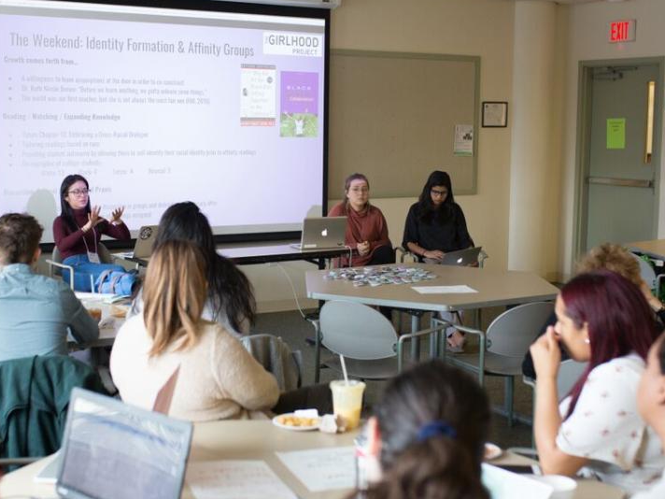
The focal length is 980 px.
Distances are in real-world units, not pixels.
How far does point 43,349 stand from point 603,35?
24.9 ft

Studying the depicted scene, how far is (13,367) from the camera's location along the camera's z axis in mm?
2879

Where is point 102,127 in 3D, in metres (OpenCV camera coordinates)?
(-1.74, -0.92, 7.32)

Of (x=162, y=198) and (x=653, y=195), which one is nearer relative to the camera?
(x=162, y=198)

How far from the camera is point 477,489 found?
1.33 m

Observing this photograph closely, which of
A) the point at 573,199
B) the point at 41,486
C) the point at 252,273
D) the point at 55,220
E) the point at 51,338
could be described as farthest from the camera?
the point at 573,199

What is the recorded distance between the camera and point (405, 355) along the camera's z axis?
229 inches

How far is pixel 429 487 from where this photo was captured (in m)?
1.29

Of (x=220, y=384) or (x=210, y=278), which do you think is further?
(x=210, y=278)

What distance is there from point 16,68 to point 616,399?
18.1 feet

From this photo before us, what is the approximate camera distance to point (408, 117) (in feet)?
29.8

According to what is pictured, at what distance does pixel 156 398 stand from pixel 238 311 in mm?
1182

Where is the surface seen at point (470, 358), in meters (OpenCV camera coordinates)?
(0.70, 0.55, 5.06)

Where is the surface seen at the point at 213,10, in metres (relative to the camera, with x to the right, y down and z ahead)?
(-0.95, -1.90, 7.78)

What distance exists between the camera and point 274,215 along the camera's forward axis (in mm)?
8349

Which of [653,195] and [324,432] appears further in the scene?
[653,195]

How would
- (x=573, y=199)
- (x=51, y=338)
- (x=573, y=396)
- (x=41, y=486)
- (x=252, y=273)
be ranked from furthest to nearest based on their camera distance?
(x=573, y=199), (x=252, y=273), (x=51, y=338), (x=573, y=396), (x=41, y=486)

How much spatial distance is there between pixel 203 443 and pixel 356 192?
4891mm

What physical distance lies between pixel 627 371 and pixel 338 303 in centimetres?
238

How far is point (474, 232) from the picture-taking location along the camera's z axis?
976 cm

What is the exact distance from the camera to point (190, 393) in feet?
8.90

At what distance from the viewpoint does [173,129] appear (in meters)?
7.69

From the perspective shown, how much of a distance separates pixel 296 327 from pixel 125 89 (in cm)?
228
